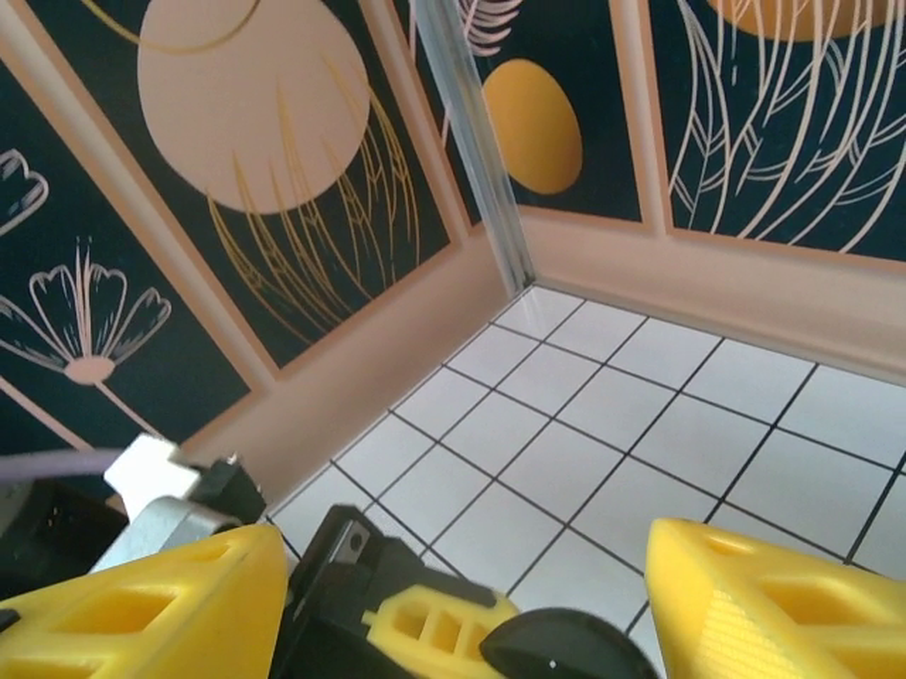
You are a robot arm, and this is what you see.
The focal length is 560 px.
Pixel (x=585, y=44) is 32.6 cm above the floor.
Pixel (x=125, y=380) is 21.5 cm above the floor.
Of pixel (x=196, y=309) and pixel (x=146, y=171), pixel (x=196, y=309) is lower.
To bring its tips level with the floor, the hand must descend 39.3 cm.
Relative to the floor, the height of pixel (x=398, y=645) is 32.3 cm.
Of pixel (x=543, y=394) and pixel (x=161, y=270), pixel (x=543, y=394) is lower.
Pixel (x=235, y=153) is 35.8 cm above the floor.
